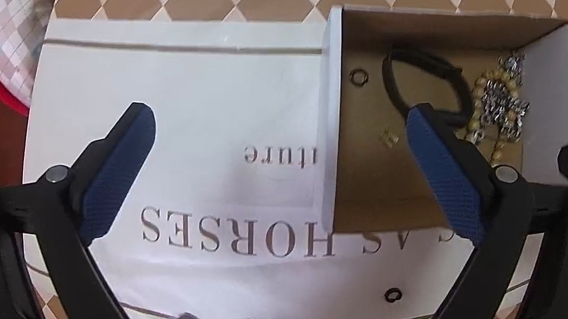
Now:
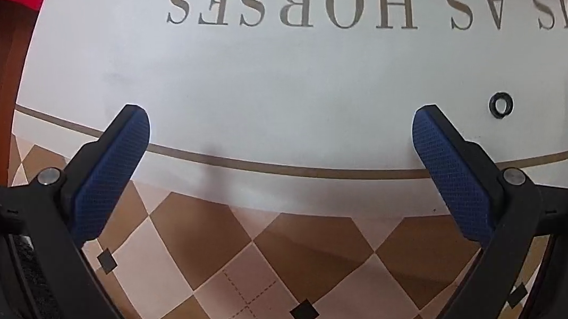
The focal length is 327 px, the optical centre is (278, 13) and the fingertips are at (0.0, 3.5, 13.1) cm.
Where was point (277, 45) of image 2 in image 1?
[230, 267]
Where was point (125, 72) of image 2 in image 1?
[117, 267]
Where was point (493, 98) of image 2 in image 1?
[387, 292]
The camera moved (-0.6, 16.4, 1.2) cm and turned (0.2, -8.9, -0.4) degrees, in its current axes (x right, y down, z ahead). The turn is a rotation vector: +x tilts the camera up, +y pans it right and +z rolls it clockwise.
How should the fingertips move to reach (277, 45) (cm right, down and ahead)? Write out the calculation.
Match in image 1: (230, 267)
Lens distortion: too large to triangulate
Depth ≈ 17.1 cm
Right of the camera = (x - centre x) * depth / focal length = (277 - 278) * 17.1 / 327 = -0.1 cm
Down from the camera = (y - centre y) * depth / focal length = (45 - 13) * 17.1 / 327 = 1.7 cm
Offset = (right, down, depth) - fingertips = (-0.1, 1.7, 17.1) - (0.0, 3.5, 13.1) = (-0.1, -1.8, 4.0) cm
Between the fingers? no
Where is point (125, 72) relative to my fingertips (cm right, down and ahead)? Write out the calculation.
Match in image 1: (117, 267)
Lens distortion: too large to triangulate
Depth ≈ 18.1 cm
Right of the camera ≈ -9.3 cm
Down from the camera ≈ 3.6 cm
Offset = (right, down, depth) - fingertips = (-9.3, 3.6, 18.1) - (0.0, 3.5, 13.1) = (-9.3, 0.1, 5.0) cm
Between the fingers? no
